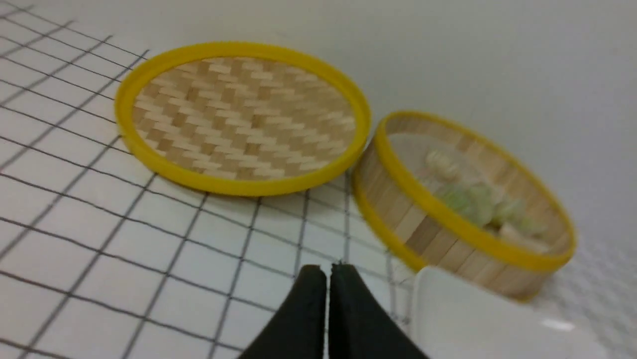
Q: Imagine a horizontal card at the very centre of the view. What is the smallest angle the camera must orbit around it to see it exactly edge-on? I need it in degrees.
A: 28 deg
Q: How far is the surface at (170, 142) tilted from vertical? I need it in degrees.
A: 85 deg
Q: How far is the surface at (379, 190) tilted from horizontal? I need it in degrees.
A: 88 deg
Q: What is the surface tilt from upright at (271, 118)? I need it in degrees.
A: 65 deg
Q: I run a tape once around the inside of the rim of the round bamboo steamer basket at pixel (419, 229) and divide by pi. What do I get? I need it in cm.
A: 24.4 centimetres
